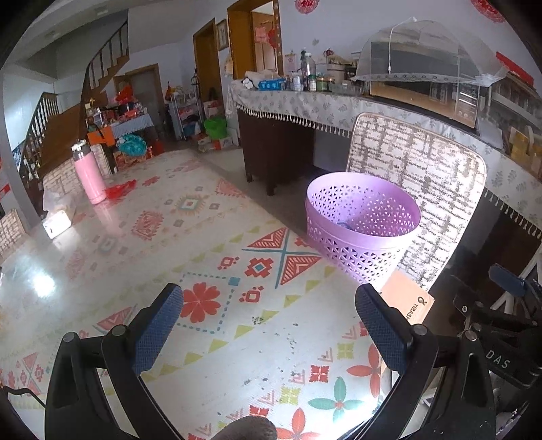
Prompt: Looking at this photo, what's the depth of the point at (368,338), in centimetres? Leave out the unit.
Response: 17.1

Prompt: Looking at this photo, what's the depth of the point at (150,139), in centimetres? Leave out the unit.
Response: 258.3

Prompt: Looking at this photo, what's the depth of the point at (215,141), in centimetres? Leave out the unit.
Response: 288.6

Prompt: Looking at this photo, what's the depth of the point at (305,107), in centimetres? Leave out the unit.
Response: 100.8

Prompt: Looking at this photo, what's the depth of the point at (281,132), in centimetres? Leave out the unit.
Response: 152.2

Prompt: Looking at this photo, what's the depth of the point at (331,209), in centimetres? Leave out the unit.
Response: 44.9

